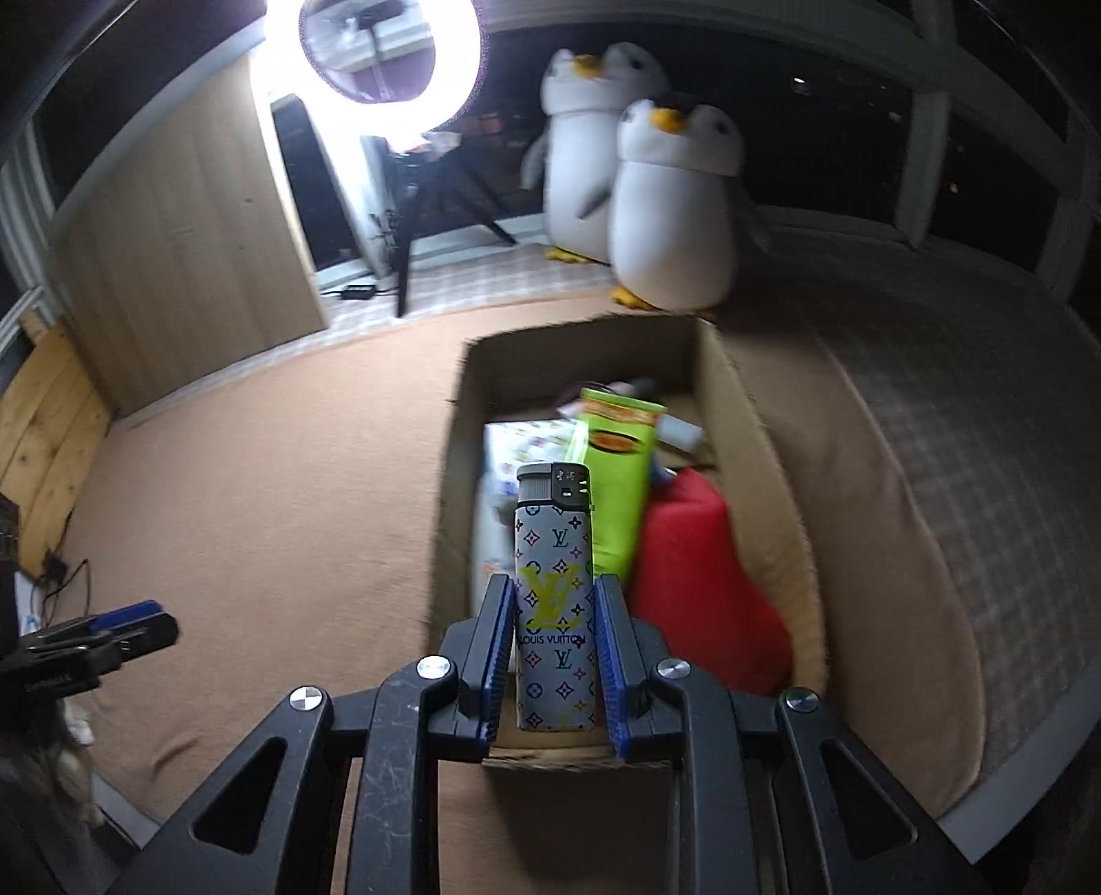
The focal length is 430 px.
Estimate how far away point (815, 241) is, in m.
0.475
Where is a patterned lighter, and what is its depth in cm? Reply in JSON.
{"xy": [556, 669], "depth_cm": 10.8}
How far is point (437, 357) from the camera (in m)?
0.386
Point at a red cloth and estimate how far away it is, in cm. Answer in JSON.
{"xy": [689, 582], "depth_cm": 17.5}
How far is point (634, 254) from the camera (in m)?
0.333
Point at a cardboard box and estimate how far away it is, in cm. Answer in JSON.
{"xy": [514, 374], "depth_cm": 30.9}
